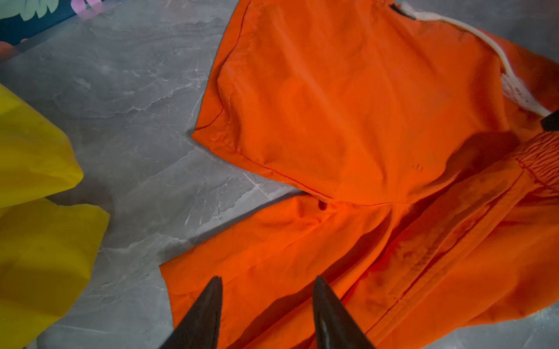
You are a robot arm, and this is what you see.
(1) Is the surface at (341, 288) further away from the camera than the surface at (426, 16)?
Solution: No
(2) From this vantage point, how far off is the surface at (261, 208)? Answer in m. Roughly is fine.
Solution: 0.24 m
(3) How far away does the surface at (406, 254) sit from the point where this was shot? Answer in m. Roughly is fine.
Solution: 0.21 m
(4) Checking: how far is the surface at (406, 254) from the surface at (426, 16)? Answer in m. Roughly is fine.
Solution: 0.31 m
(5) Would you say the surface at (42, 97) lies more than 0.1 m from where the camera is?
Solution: Yes
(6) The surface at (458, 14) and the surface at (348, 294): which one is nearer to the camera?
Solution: The surface at (348, 294)
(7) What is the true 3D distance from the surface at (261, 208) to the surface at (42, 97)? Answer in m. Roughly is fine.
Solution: 0.30 m
